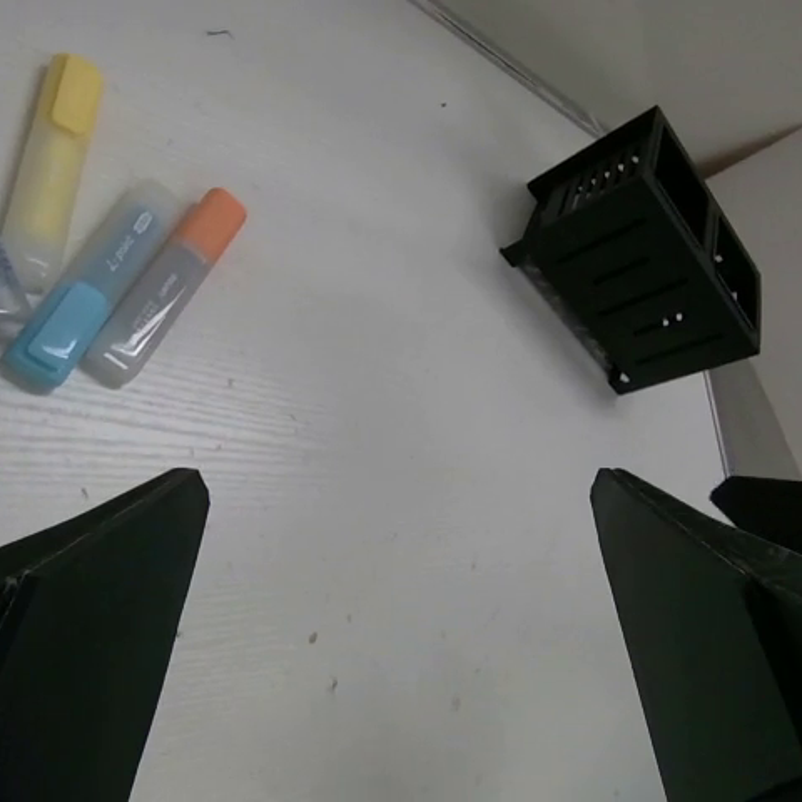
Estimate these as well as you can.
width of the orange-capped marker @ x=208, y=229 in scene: 2.4cm.
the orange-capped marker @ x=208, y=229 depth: 32.9cm.
